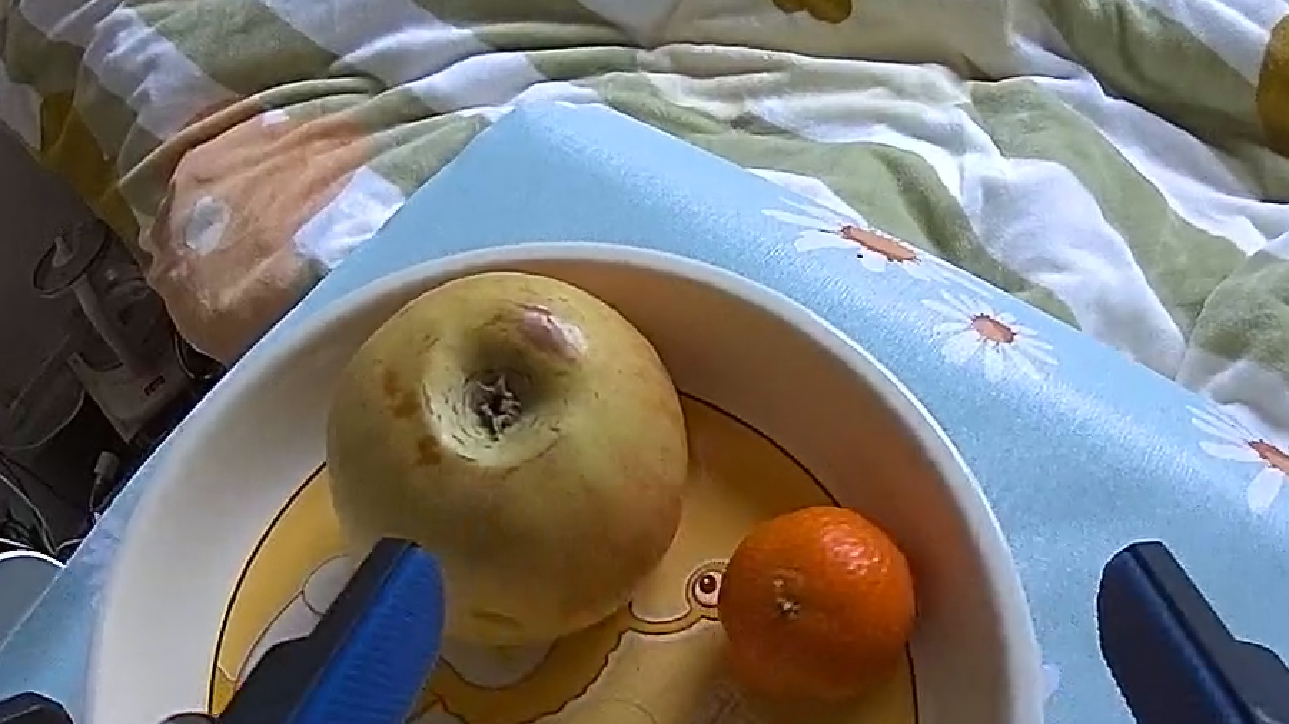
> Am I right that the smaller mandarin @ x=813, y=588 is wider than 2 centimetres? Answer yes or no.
Yes
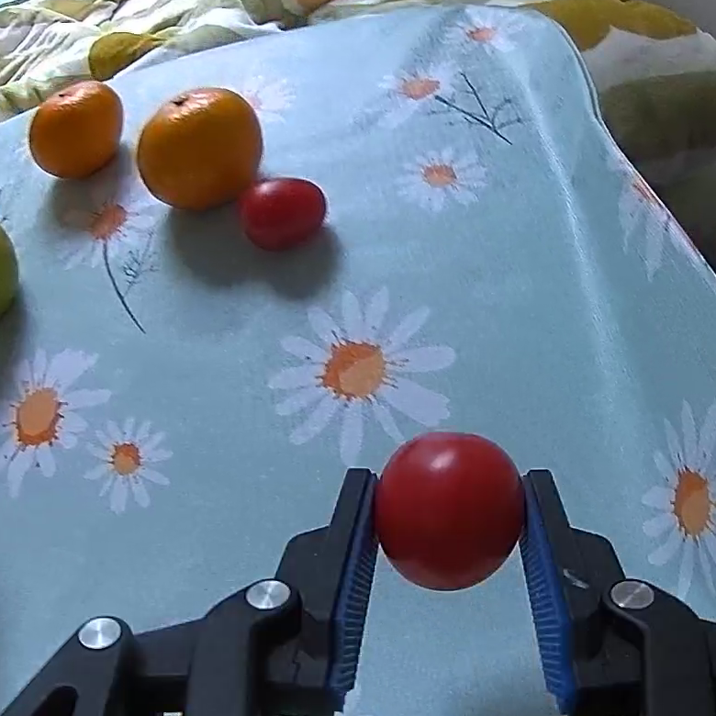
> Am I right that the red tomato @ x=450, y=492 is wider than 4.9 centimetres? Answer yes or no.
No
